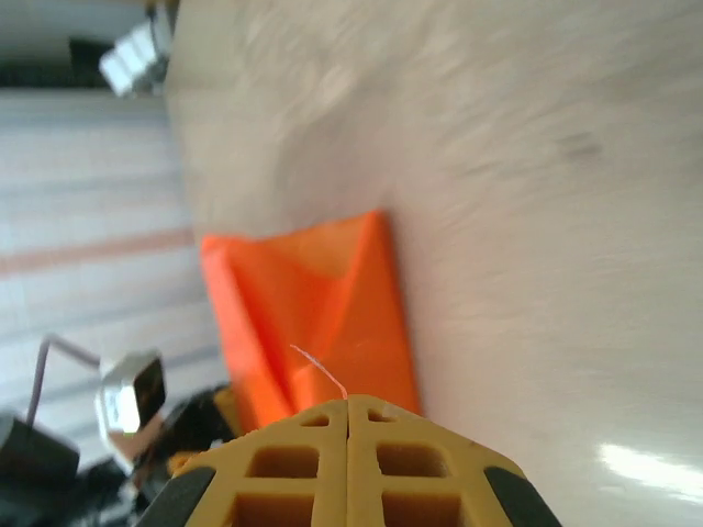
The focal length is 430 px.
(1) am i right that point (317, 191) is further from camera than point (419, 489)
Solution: yes
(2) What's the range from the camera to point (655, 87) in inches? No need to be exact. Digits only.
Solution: 4
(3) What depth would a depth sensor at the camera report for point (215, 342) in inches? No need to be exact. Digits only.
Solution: 33
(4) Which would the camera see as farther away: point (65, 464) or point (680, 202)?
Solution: point (65, 464)
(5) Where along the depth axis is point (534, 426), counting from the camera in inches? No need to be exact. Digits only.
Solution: 7
